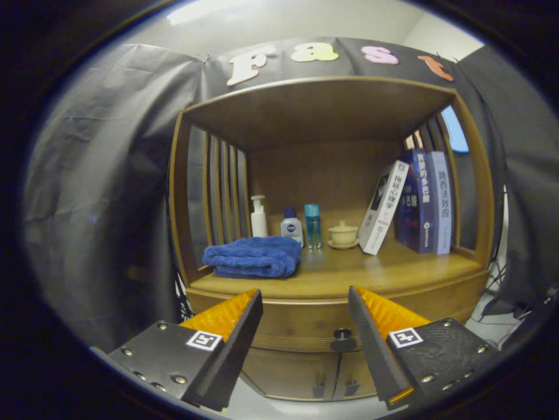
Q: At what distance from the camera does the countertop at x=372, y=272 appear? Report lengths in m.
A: Roughly 0.283 m
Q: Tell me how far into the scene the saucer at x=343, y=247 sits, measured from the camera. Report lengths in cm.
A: Roughly 45.3 cm
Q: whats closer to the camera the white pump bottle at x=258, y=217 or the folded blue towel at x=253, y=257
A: The folded blue towel
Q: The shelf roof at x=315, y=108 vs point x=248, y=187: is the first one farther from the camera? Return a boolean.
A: False
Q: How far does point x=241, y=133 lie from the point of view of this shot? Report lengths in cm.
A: Roughly 45.8 cm
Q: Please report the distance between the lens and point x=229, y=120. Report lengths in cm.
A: Roughly 37.8 cm
